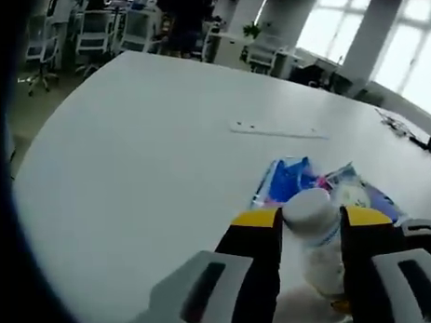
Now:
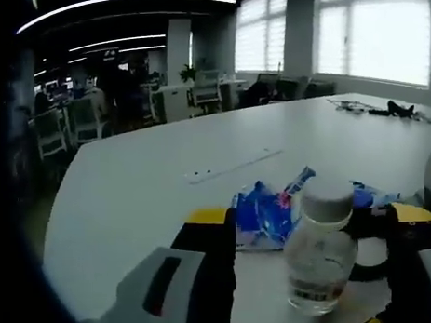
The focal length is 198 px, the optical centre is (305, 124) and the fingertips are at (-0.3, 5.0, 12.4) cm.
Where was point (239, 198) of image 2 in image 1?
[279, 165]
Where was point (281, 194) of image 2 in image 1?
[320, 178]
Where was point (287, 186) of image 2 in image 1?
[328, 173]
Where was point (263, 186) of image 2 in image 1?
[308, 164]
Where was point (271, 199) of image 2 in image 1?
[309, 179]
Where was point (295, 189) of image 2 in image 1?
[334, 180]
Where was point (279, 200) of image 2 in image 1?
[317, 184]
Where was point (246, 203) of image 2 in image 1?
[285, 172]
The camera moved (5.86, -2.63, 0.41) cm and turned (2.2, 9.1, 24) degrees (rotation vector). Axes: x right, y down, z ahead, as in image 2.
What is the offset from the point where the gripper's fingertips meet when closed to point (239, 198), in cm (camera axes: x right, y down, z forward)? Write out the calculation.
Match in image 1: (279, 165)
Lens distortion: too large to triangulate
Estimated depth ≈ 33.3 cm
Right of the camera ≈ -12.2 cm
Down from the camera ≈ 13.6 cm
Offset = (right, down, depth) - fingertips = (-12.2, 13.6, 33.3) - (-0.3, 5.0, 12.4) = (-11.9, 8.6, 20.9) cm
Between the fingers? no
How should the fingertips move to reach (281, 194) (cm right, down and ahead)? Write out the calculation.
Match in image 1: (320, 178)
Lens distortion: too large to triangulate
Estimated depth ≈ 35.8 cm
Right of the camera ≈ -4.5 cm
Down from the camera ≈ 13.1 cm
Offset = (right, down, depth) - fingertips = (-4.5, 13.1, 35.8) - (-0.3, 5.0, 12.4) = (-4.2, 8.1, 23.4) cm
Between the fingers? no
